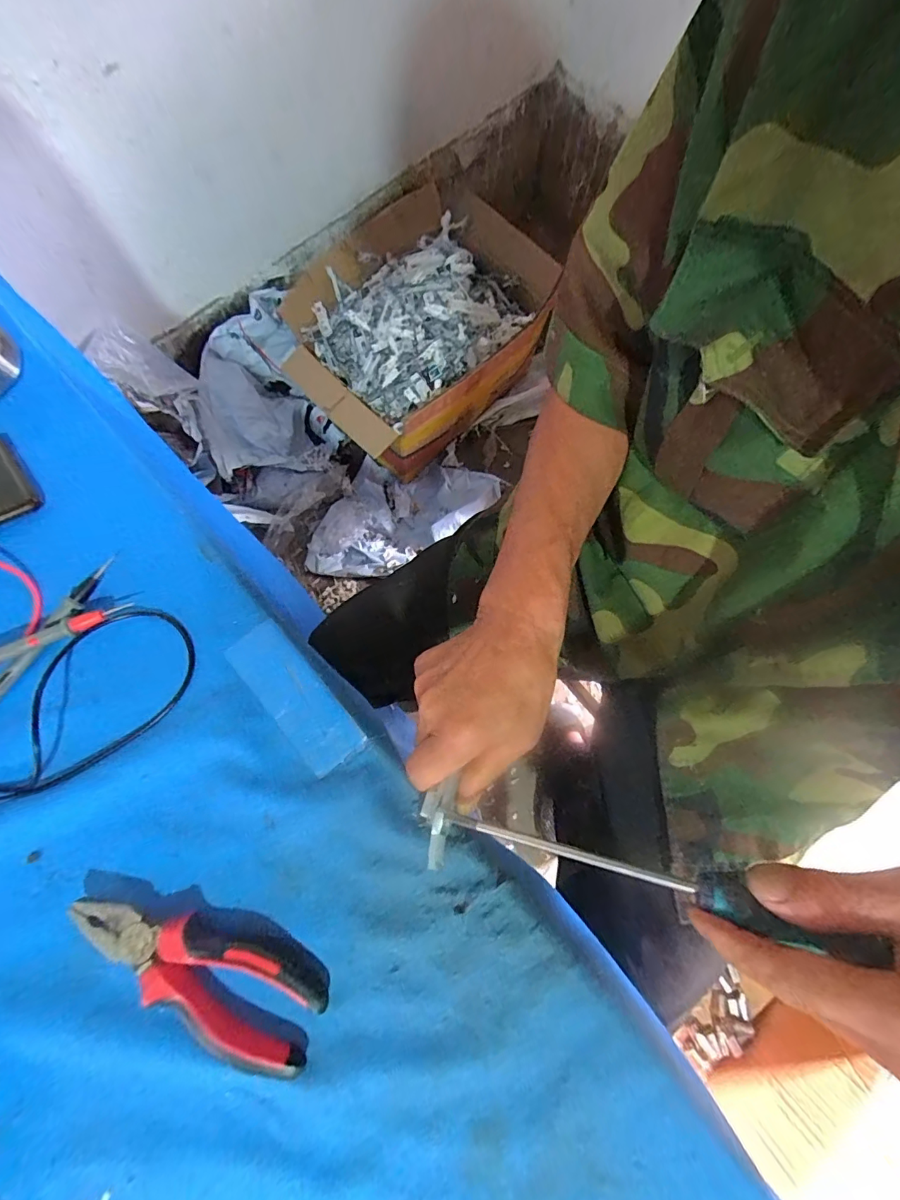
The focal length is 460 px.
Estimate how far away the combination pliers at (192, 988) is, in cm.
27.3
